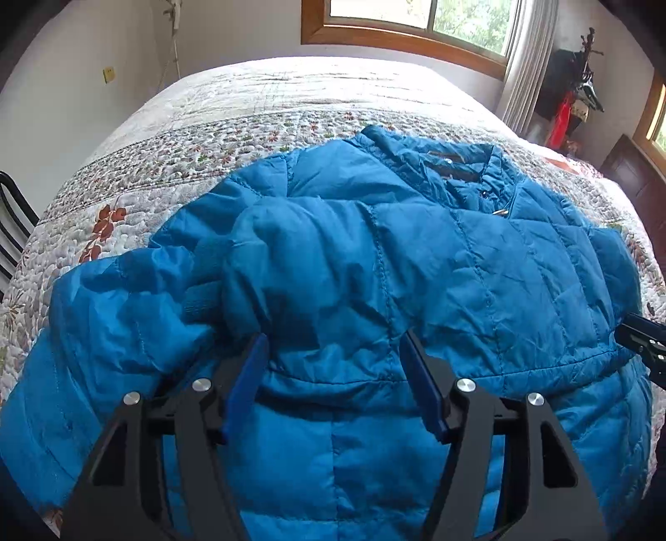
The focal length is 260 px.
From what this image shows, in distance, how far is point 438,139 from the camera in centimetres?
28.8

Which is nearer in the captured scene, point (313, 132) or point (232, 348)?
point (232, 348)

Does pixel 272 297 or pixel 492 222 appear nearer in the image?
pixel 272 297

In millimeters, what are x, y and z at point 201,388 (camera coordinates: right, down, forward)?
(-44, 37, 70)

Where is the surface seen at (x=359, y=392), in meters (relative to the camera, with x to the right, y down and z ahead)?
(0.012, 0.057, 0.113)

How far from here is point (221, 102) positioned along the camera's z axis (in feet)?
1.247

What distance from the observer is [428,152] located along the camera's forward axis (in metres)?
0.248

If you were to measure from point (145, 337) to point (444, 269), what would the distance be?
0.568 feet

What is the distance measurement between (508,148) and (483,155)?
14.6 centimetres

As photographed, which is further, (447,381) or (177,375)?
(177,375)

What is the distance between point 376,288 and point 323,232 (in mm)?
42

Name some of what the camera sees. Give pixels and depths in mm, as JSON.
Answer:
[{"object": "quilted bed", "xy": [175, 137], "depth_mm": 296}]

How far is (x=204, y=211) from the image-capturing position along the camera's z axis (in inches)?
6.61

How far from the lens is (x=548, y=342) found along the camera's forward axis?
11.7cm

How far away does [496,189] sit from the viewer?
8.46 inches

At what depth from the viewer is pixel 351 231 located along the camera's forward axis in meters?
0.149

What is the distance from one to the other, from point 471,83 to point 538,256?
1.903 m

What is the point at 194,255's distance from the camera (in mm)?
143
